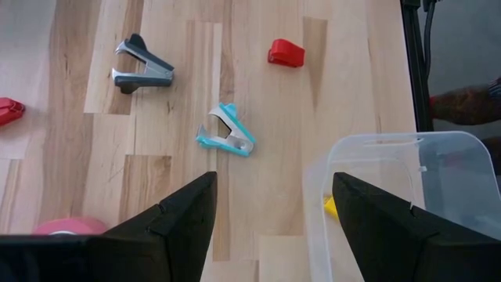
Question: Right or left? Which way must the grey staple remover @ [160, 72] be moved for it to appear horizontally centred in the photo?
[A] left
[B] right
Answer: [B]

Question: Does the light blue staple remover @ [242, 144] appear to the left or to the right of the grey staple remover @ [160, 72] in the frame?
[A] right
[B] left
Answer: [A]

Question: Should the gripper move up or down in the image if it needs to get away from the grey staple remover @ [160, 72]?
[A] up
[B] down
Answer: [B]

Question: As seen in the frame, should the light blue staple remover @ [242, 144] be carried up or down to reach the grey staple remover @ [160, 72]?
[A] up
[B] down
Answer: [A]

